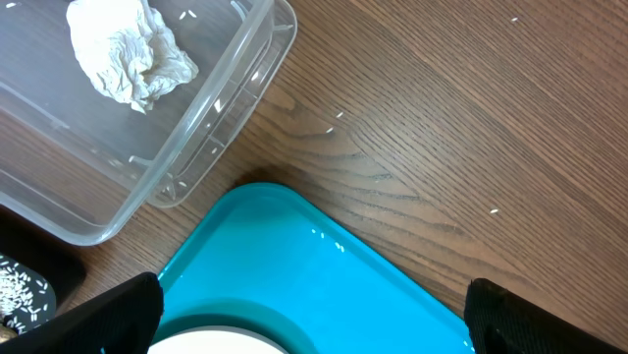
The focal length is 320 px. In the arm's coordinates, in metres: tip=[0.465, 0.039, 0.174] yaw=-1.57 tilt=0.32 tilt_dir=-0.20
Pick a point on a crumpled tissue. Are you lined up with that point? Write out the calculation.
Crumpled tissue: at (129, 54)
Where the gripper would land: (301, 188)
Offset right in the image: about -0.116 m
Offset up in the image: about 0.097 m
Image right, in the arm's axes = (cos(yaw), sin(yaw)) = (cos(-1.57), sin(-1.57)) = (0.001, -1.000)
Image up, in the arm's axes = (-sin(yaw), cos(yaw)) = (1.000, 0.001)
Move = offset right * image right + offset up * image up = -0.116 * (0.001, -1.000) + 0.097 * (1.000, 0.001) = (0.097, 0.116) m
Goal = tip + move = (0.465, 0.039) + (0.097, 0.116) = (0.562, 0.155) m
Length of the move = sqrt(0.097^2 + 0.116^2) = 0.151 m
Lined up (within 0.02 m)? 0.151 >= 0.02, so no
